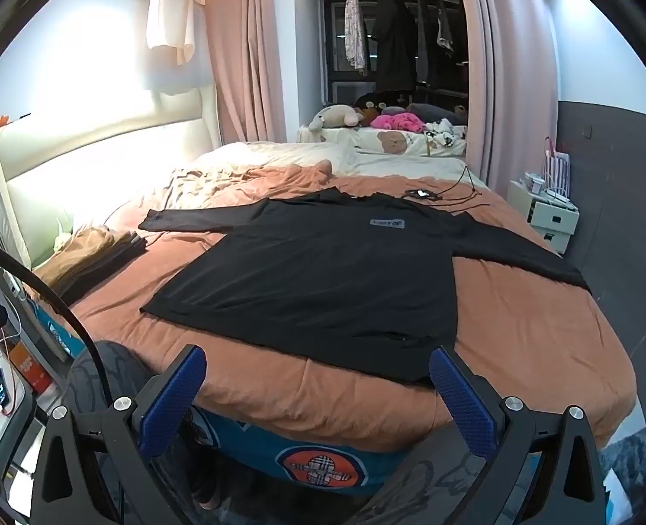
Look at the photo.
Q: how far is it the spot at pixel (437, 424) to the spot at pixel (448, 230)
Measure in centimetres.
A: 56.0 centimeters.
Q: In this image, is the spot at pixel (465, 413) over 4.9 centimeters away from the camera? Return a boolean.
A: True
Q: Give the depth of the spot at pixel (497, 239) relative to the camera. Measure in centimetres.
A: 62.6 centimeters.
